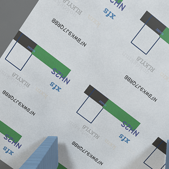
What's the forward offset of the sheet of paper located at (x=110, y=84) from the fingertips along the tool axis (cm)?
0.9 cm
